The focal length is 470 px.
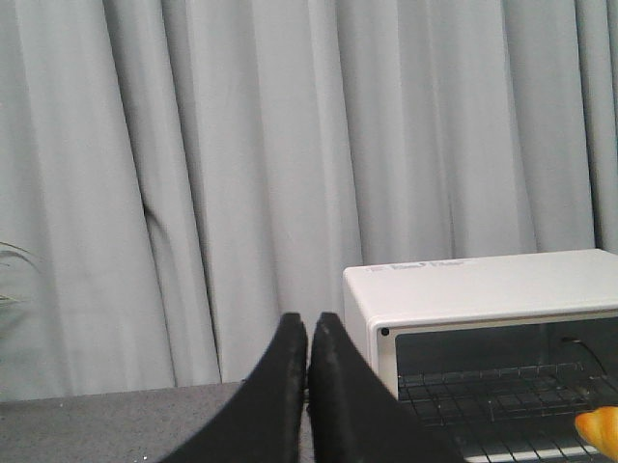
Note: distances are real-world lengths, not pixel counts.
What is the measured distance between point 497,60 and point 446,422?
0.510 metres

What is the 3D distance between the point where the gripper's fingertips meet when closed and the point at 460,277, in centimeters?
48.7

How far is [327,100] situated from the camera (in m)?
0.722

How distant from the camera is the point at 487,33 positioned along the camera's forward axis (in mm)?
712

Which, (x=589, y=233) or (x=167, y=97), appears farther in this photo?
(x=589, y=233)

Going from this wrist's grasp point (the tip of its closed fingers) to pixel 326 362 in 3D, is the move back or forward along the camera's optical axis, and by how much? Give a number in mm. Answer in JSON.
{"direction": "back", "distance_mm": 29}

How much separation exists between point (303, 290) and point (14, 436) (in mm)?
454

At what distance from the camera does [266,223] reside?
0.761 meters

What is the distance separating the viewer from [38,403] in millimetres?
748

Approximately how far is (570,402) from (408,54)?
0.523 m

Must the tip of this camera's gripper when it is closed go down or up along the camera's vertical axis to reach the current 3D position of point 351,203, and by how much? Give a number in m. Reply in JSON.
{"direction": "up", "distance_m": 0.048}

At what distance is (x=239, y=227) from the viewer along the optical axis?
29.18 inches

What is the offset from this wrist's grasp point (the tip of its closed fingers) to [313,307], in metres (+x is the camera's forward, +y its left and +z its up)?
(0.668, -0.007, -0.124)

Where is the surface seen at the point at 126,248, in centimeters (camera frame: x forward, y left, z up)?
(74.1, 28.4, -5.6)

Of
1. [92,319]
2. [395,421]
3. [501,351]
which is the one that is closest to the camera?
[395,421]

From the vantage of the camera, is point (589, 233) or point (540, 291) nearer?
point (540, 291)

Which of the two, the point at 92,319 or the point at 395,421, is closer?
the point at 395,421

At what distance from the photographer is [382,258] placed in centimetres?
78.9

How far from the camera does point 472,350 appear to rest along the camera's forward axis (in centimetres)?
63.3

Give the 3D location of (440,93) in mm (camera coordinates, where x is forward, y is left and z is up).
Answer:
(761, -209, 190)

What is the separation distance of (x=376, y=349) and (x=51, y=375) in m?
0.578

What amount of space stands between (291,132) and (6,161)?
0.427 metres

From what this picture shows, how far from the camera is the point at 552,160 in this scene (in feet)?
2.550

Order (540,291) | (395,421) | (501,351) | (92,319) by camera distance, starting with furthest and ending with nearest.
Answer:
(92,319) → (501,351) → (540,291) → (395,421)

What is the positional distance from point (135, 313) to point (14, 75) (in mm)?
402

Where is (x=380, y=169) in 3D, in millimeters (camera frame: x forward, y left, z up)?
(765, -115, 69)

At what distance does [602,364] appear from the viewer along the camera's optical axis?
1.840ft
